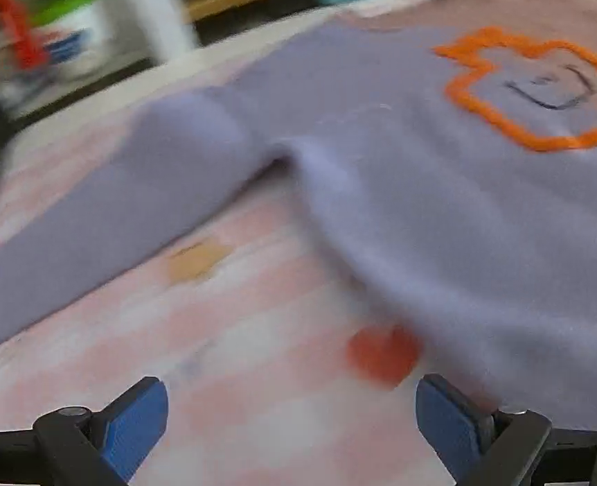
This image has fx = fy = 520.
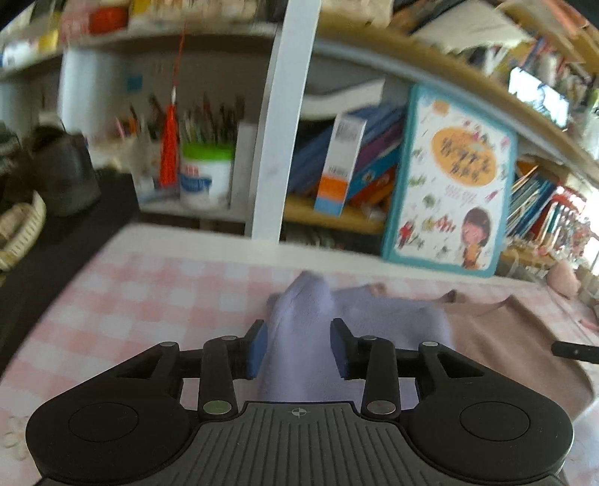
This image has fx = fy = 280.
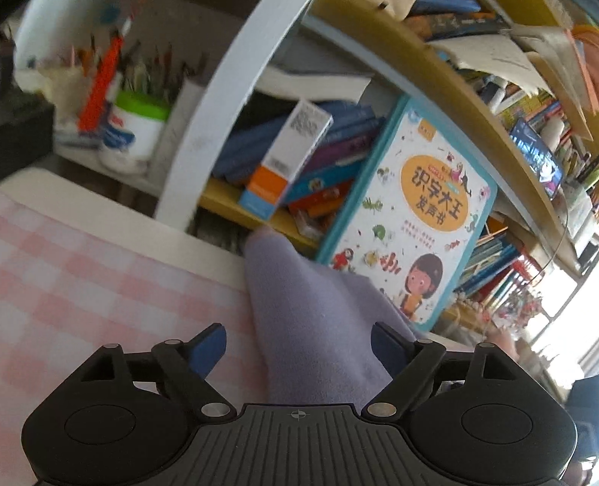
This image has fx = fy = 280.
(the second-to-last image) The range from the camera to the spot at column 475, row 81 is 12 inches.
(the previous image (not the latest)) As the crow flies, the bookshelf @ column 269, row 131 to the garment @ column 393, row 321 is 10 inches.
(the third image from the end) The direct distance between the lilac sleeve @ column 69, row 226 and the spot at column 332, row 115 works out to 8 inches.
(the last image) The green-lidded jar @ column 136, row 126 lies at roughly 11 inches from the camera.
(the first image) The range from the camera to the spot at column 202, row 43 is 23 inches.
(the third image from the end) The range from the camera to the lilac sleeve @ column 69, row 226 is 14 inches.
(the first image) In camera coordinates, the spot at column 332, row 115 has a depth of 14 inches.
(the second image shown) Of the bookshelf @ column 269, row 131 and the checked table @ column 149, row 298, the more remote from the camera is the bookshelf.
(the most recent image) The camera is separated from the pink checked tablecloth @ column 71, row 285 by 6 inches.
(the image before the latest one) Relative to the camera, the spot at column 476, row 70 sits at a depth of 11 inches.
